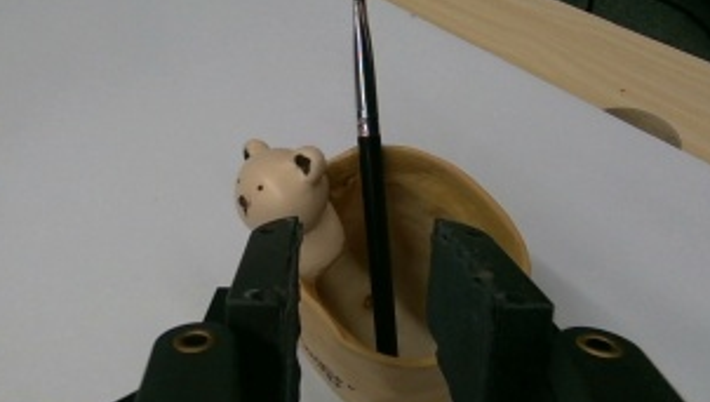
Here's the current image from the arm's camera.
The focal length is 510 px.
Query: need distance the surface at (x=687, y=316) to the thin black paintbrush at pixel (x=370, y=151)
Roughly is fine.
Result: 16 cm
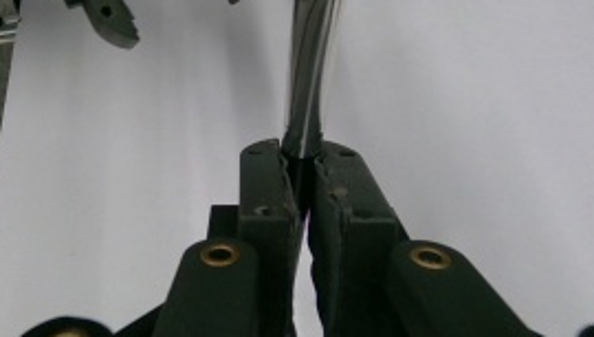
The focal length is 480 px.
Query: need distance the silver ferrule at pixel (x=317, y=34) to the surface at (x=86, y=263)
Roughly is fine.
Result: 18 cm
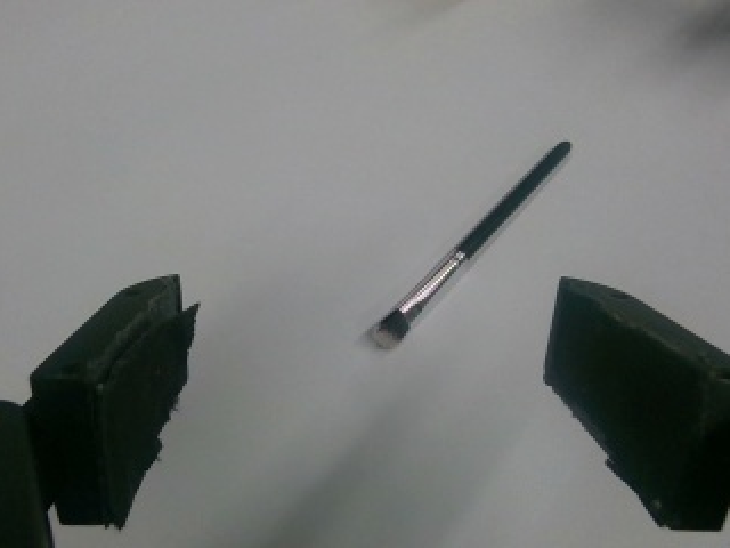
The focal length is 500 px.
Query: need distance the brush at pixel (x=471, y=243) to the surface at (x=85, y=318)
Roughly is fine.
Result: 16 cm
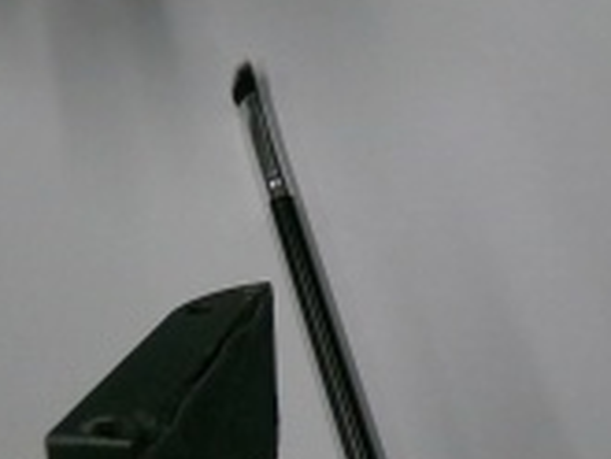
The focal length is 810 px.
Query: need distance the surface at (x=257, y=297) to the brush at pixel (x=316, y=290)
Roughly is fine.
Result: 13 cm
